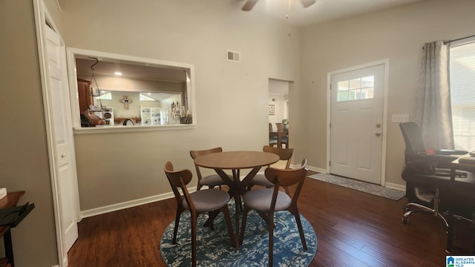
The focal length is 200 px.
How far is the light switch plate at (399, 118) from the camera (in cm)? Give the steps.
Opposite edges: (391, 118), (409, 118)
Real size ≈ 28.0 cm
Size in the image = 409 - 391 = 18 px
Distance = focal length * real size / size in the image = 200 * 28.0 / 18 = 311.1 cm
